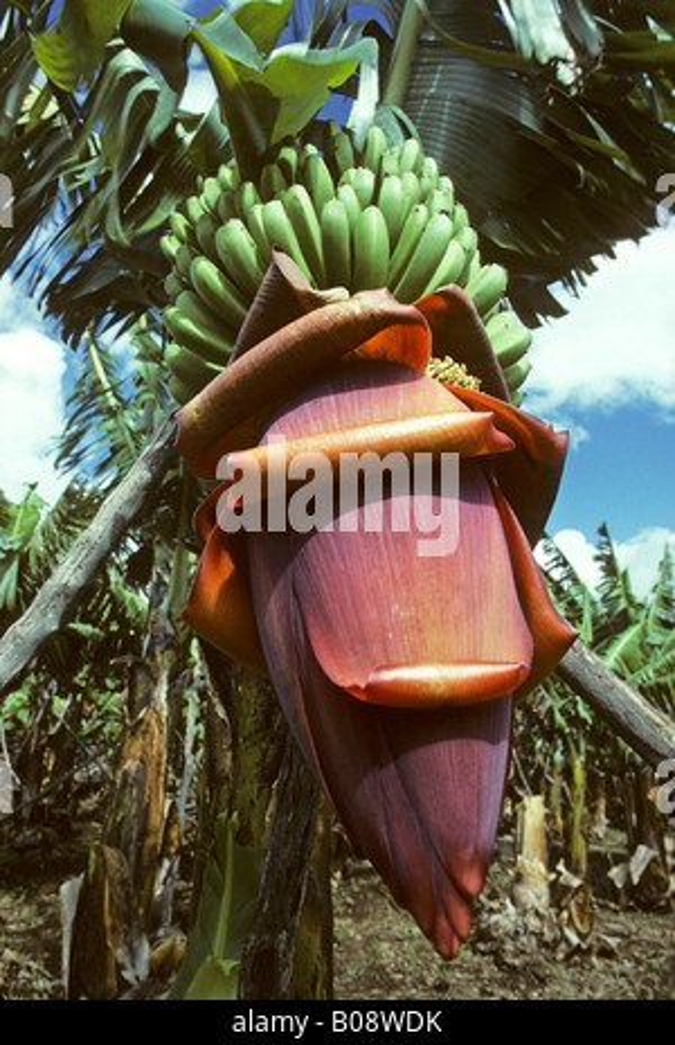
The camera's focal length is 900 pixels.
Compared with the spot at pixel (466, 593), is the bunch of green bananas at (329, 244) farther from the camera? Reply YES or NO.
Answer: YES
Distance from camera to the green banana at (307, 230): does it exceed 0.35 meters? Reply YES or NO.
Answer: YES
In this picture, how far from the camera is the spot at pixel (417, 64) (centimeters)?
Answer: Measured from the camera, the spot at pixel (417, 64) is 130.0 centimeters away.
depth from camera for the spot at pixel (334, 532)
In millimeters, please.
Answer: The distance from the camera to the spot at pixel (334, 532) is 641 millimeters.
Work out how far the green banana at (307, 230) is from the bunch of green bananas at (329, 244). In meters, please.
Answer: Between the green banana at (307, 230) and the bunch of green bananas at (329, 244), the distance is 0.038 meters.
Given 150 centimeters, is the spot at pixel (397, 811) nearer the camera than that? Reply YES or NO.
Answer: YES
